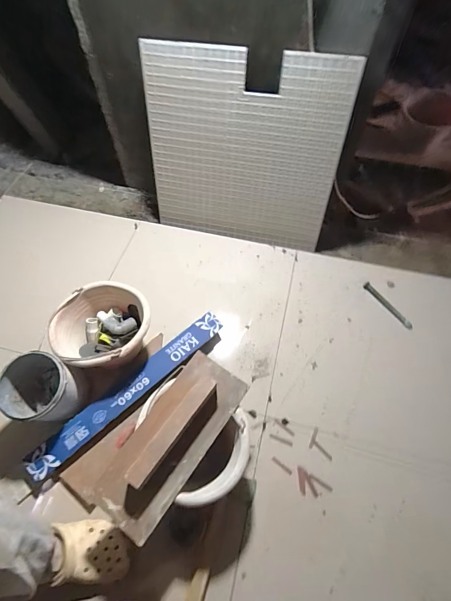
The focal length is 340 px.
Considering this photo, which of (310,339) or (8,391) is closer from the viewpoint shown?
(8,391)

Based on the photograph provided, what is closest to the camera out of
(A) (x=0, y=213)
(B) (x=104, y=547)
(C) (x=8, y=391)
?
(B) (x=104, y=547)

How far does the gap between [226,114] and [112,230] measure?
58.8 centimetres

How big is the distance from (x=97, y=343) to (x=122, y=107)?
744 millimetres

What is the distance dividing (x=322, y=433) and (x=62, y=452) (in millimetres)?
645

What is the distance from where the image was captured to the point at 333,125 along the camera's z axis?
2.993 feet

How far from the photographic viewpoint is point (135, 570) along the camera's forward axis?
712 mm

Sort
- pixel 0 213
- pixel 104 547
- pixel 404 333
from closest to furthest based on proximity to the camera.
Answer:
1. pixel 104 547
2. pixel 404 333
3. pixel 0 213

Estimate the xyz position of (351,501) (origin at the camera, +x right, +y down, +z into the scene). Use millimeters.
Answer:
(293, 470, 786)

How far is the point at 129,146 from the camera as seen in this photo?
46.38 inches

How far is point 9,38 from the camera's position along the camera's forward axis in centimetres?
117.4

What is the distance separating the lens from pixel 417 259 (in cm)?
118.7

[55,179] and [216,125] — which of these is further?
[55,179]

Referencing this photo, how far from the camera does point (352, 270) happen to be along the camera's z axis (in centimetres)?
112.0

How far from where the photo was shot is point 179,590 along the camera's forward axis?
2.291ft

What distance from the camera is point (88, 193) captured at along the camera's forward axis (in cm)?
139.4

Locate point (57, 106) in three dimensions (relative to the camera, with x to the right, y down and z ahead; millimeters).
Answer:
(-698, -810, 1403)

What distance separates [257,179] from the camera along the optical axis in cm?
108.4

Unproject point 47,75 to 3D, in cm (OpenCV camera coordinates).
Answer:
(-68.1, -85.8, 128.7)

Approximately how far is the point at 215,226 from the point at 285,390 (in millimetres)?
653

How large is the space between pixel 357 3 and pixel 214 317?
0.80 m

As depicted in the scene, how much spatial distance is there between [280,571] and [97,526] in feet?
1.37

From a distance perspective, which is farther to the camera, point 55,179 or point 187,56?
point 55,179
